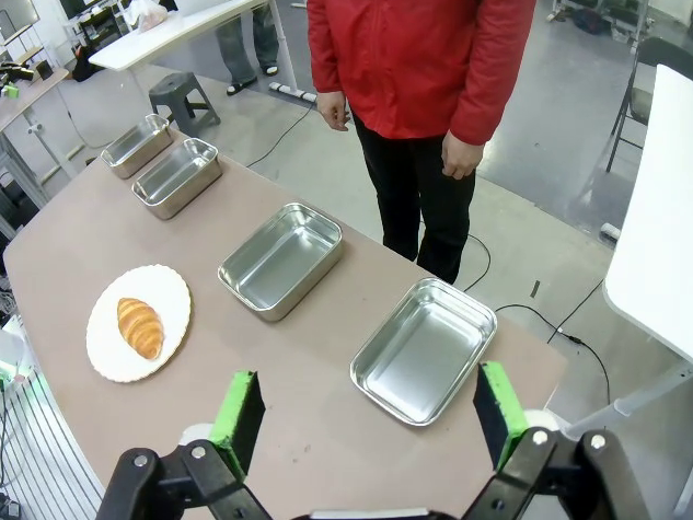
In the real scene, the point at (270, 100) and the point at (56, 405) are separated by 2.453 meters, point to point.
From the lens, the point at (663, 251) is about 0.562 meters away.
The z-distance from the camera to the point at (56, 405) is 0.689 meters.
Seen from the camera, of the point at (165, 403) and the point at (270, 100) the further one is the point at (270, 100).
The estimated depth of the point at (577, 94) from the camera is 2.298 meters.
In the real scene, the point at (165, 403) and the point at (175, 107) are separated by 2.189 meters, point to point.
